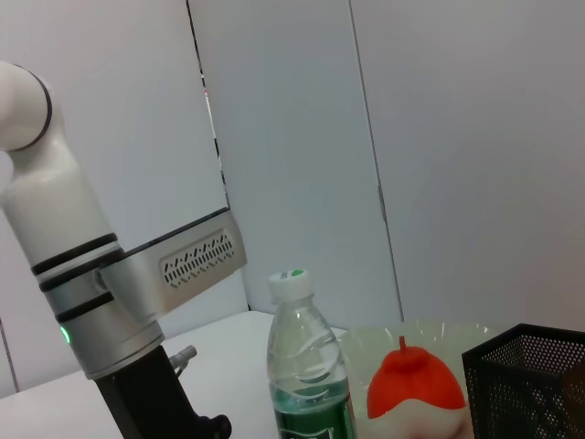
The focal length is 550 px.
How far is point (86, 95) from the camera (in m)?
0.880
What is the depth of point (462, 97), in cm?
57.6
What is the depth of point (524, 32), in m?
0.509
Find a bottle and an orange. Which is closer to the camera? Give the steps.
Bottle: at (306, 370), depth ≈ 40.0 cm
Orange: at (413, 385), depth ≈ 48.3 cm
Depths: 40.0 < 48.3
Answer: bottle
